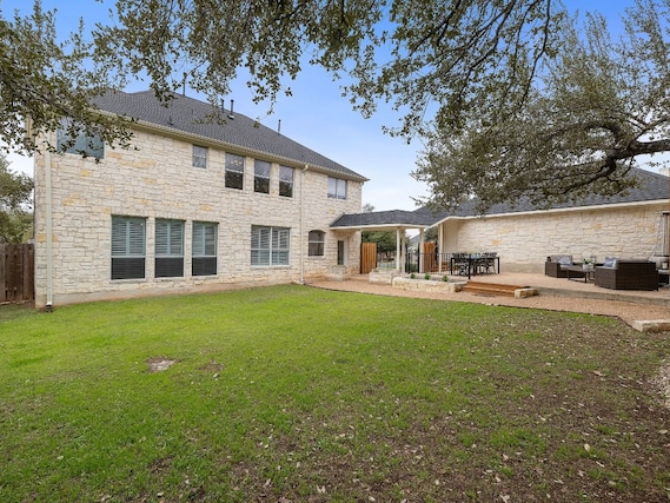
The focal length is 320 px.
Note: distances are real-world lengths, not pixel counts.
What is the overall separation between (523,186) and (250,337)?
21.2 feet

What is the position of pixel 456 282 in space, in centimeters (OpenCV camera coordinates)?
(471, 119, 1271)

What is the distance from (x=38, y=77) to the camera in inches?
116

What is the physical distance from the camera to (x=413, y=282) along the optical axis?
43.4ft

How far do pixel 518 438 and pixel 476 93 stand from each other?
4717 millimetres

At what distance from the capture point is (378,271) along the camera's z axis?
16.1 meters

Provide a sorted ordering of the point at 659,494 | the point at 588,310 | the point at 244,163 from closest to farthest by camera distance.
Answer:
1. the point at 659,494
2. the point at 588,310
3. the point at 244,163

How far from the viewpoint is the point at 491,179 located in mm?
6965

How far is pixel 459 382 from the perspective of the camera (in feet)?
13.8

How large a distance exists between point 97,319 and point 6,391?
4.25 meters

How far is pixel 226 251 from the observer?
43.5 feet

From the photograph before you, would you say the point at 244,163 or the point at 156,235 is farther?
the point at 244,163

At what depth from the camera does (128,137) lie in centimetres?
395

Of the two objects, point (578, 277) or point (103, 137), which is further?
point (578, 277)

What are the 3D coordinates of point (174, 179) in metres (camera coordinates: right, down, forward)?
(-5.89, -2.63, 11.83)

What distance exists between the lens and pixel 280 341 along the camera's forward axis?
5.98 metres

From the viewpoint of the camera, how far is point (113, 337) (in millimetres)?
6281

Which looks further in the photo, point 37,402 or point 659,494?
point 37,402

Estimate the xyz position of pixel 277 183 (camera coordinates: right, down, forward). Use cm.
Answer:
(-270, -317, 1505)

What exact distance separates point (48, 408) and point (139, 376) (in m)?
0.99

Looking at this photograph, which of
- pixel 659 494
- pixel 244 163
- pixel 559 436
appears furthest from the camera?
pixel 244 163

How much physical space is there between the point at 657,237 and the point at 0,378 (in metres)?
19.6

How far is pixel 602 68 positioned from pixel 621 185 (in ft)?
9.28
